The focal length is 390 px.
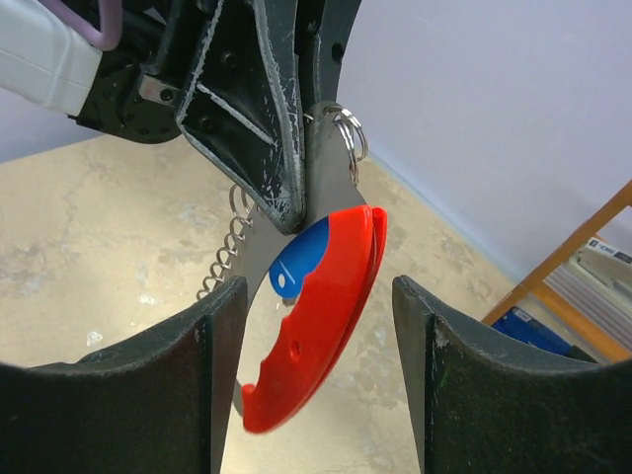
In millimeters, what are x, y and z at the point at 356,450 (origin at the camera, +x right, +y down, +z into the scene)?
(37, 225, 415)

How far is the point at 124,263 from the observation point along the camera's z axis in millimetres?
503

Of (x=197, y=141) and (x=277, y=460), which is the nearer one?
(x=197, y=141)

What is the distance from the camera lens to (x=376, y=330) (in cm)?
50.9

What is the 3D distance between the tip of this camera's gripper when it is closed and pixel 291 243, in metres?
0.02

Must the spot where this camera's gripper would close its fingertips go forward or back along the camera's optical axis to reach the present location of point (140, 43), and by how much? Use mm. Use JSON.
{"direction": "forward", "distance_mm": 68}

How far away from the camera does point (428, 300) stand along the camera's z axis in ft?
0.37

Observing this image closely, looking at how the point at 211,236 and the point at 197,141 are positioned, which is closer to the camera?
the point at 197,141

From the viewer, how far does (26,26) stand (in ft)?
0.62

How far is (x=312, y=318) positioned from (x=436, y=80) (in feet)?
1.88

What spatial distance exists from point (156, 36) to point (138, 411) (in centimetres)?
22.6

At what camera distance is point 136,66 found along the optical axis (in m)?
0.22

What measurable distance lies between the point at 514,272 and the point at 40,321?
0.66 m

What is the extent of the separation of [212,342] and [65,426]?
0.166 feet

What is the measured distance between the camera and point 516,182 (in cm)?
56.9

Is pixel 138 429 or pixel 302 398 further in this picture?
pixel 302 398

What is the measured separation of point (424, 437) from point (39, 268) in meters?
0.53

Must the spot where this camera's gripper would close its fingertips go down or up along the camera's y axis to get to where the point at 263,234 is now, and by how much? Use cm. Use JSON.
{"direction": "up", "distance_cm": 1.9}

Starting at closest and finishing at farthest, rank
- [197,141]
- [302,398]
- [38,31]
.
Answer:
[302,398], [197,141], [38,31]

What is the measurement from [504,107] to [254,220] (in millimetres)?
495

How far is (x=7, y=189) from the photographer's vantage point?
543 millimetres

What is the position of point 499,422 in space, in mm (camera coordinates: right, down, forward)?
(27, 28, 60)

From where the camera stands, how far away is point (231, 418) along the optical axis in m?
0.41

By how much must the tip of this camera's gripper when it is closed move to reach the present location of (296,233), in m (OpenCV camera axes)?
(-0.009, -0.019, 0.001)

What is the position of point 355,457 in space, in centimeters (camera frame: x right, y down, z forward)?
(3.6, 23.0, 41.0)

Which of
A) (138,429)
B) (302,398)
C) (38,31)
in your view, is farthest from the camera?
(38,31)

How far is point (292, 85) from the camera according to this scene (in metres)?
0.15
